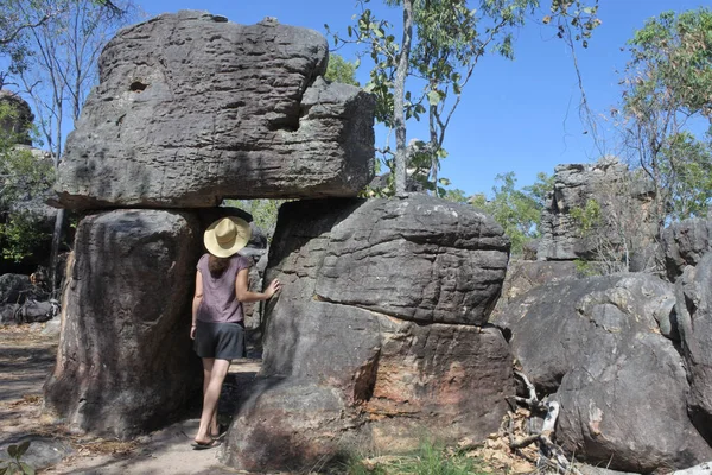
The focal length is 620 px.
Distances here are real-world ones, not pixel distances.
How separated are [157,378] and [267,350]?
105 centimetres

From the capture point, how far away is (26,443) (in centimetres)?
299

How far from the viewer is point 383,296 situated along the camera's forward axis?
5094mm

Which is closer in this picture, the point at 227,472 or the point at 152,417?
the point at 227,472

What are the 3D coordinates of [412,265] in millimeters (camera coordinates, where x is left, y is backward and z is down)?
(-462, -5117, 229)

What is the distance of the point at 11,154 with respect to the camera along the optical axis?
16.3m

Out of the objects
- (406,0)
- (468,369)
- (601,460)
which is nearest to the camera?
(601,460)

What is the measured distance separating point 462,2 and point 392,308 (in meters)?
9.57

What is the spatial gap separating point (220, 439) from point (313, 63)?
3333 millimetres

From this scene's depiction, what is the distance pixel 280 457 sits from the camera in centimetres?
459

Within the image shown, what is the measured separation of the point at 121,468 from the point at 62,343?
65.8 inches

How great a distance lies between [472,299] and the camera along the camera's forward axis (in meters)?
5.29

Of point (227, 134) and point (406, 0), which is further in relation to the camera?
point (406, 0)

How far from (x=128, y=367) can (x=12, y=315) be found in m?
10.5

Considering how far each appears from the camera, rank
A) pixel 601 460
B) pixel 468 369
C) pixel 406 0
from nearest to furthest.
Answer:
pixel 601 460 < pixel 468 369 < pixel 406 0

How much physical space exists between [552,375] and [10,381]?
6.29 metres

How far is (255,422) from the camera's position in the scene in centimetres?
473

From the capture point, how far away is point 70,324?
18.7 ft

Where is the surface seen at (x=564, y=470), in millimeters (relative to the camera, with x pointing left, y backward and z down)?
(-1476, -4422, 1653)

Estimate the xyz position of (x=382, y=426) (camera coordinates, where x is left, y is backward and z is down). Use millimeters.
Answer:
(-215, -5016, 1522)

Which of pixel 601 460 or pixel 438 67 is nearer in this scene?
pixel 601 460

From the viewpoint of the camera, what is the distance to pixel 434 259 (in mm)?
5180

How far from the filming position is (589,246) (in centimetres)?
1656
